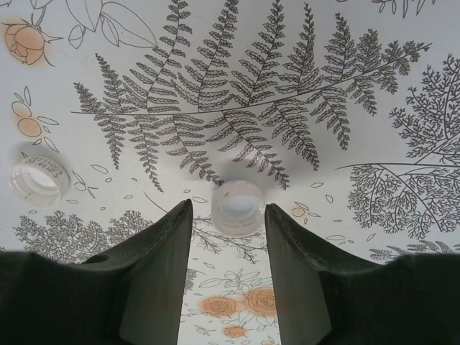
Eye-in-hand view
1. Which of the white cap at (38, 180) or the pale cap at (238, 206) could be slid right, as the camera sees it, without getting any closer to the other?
The pale cap
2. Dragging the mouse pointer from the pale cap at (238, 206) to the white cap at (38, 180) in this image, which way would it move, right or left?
Left
